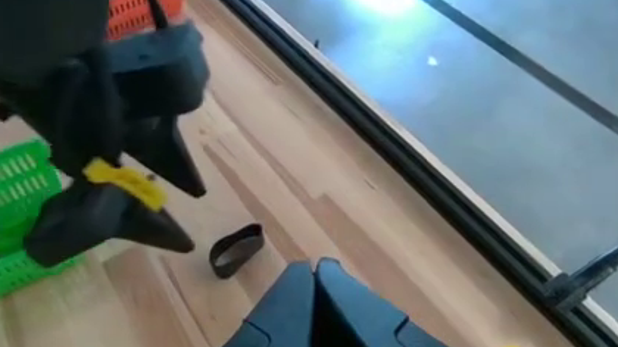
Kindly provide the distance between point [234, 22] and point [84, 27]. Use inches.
around 17.0in

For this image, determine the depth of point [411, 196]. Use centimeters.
around 44.9cm

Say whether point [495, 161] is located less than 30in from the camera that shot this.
no

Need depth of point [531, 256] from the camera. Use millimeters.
around 403mm

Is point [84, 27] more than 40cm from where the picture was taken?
no

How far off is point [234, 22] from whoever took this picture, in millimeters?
around 600mm

